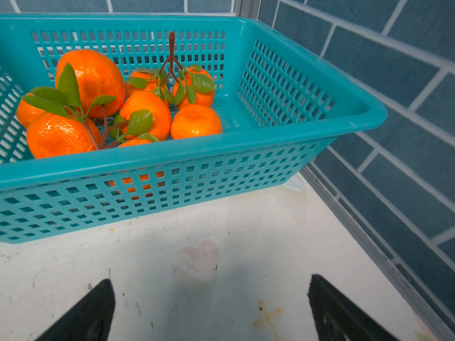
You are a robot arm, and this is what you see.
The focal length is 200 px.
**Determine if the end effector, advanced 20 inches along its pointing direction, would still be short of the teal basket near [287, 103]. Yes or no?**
No

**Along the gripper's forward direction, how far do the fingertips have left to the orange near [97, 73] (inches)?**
6.5 inches

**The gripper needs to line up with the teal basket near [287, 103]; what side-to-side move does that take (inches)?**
Right 3.9 inches

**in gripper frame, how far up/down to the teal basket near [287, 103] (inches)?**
Up 2.0 inches

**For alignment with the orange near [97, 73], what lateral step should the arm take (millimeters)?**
Left 116 millimeters

